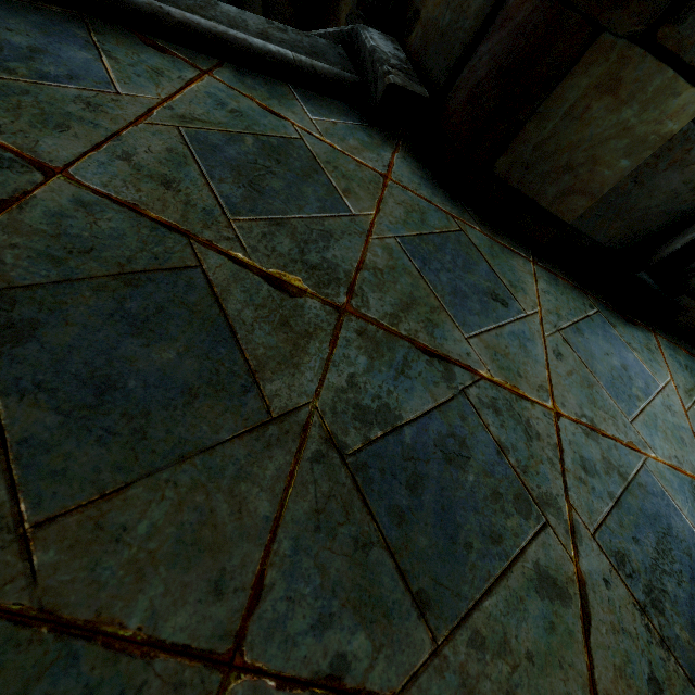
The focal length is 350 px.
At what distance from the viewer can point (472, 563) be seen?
947 mm

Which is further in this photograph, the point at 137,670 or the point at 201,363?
the point at 201,363

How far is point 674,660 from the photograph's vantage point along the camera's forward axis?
3.45 ft

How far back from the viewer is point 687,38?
126 centimetres

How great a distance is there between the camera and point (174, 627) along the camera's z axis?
651mm

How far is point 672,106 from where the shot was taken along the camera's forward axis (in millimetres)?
1396

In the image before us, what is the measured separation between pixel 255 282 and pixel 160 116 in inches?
31.7

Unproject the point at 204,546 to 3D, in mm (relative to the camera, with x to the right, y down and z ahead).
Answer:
(-300, 418, 729)

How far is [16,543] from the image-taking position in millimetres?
623

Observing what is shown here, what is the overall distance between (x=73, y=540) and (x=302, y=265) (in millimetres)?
941

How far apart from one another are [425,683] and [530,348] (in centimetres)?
124

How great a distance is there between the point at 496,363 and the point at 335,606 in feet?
3.35

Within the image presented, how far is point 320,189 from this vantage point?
1.49m

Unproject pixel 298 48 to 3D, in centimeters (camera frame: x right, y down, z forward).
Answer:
(-27, -166, 193)

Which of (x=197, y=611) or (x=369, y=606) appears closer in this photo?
(x=197, y=611)

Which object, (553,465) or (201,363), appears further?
(553,465)

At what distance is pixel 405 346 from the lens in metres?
1.24

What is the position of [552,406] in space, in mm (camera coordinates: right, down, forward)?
(825, 239, 1401)

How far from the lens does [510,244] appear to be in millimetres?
1939

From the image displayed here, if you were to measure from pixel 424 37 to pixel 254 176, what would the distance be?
1.47 metres

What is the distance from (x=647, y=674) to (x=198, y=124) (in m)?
2.36

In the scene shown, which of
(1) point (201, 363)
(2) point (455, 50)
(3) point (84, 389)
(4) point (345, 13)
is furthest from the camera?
(4) point (345, 13)

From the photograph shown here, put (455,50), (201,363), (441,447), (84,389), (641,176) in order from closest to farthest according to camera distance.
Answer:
(84,389) < (201,363) < (441,447) < (641,176) < (455,50)
